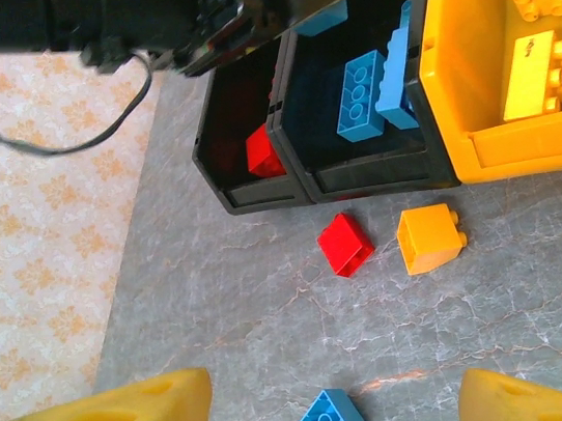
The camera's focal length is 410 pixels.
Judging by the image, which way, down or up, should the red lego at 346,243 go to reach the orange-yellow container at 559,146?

up

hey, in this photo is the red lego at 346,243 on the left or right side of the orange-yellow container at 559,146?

left

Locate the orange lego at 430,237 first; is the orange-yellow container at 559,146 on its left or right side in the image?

right

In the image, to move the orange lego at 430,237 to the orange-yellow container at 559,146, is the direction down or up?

up

